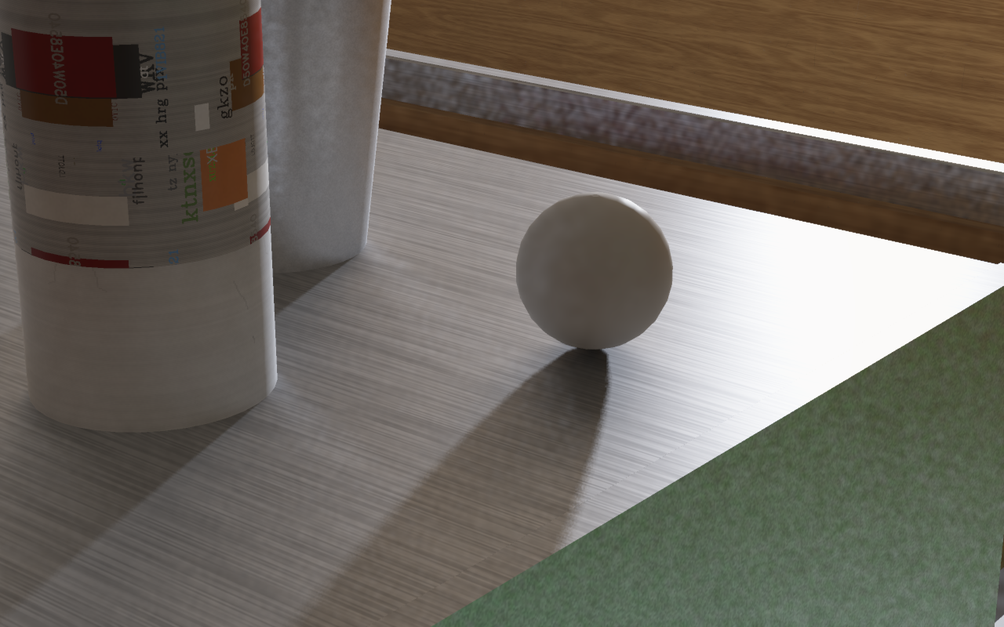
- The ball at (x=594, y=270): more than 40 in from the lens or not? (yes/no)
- No.
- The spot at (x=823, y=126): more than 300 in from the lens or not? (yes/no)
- No.
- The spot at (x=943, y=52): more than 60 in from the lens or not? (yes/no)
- Yes.
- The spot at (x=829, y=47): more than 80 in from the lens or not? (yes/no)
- Yes.
